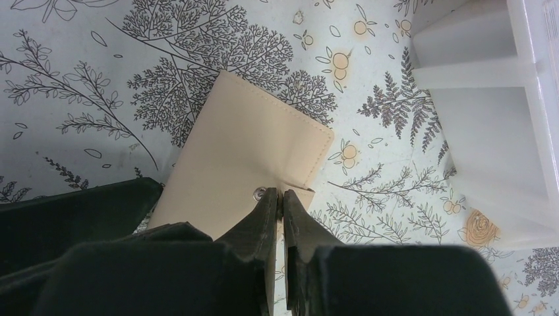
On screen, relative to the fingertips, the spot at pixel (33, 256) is lower.
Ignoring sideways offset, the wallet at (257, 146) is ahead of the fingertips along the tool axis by 30 mm.
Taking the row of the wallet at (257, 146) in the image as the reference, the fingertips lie below it.
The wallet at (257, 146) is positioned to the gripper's left.
